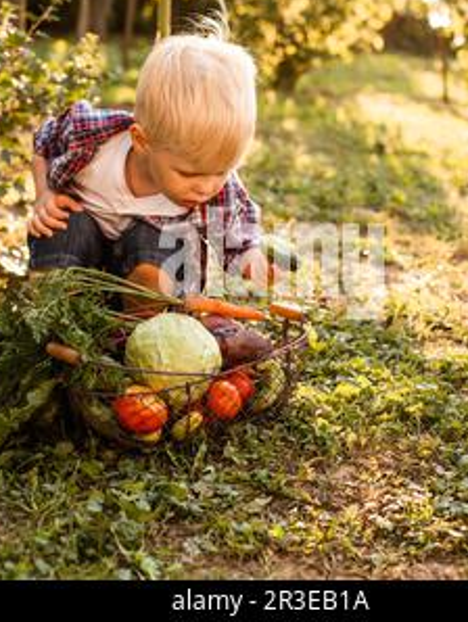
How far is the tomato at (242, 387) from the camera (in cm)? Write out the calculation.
Edge pixels: (231, 371), (250, 398)
Physical span ≈ 9.1 cm
Span in pixels = sqrt((250 - 231)^2 + (398 - 371)^2) = 33 px
Focal length ≈ 1100 px
Depth = focal length * physical span / span in pixels = 1100 * 9.1 / 33 = 303.3 cm
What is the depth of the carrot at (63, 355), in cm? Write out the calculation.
Edge pixels: (45, 346), (81, 360)
Physical span ≈ 9.4 cm
Span in pixels = sqrt((81 - 45)^2 + (360 - 346)^2) = 39 px
Depth = focal length * physical span / span in pixels = 1100 * 9.4 / 39 = 265.1 cm
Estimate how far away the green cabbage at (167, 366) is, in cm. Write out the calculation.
Edge pixels: (135, 326), (211, 381)
Physical span ≈ 23.8 cm
Span in pixels = sqrt((211 - 135)^2 + (381 - 326)^2) = 94 px
Depth = focal length * physical span / span in pixels = 1100 * 23.8 / 94 = 278.5 cm
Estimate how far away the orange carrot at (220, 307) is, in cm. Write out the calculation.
Edge pixels: (183, 304), (266, 314)
Physical span ≈ 22.7 cm
Span in pixels = sqrt((266 - 183)^2 + (314 - 304)^2) = 84 px
Depth = focal length * physical span / span in pixels = 1100 * 22.7 / 84 = 297.3 cm
